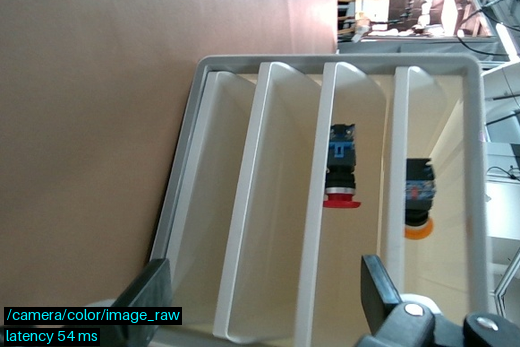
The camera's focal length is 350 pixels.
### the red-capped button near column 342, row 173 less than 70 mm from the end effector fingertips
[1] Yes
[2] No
[2]

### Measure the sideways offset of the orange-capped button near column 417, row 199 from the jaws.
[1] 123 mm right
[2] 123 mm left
[1]

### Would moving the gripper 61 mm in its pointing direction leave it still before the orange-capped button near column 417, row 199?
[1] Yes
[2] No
[1]

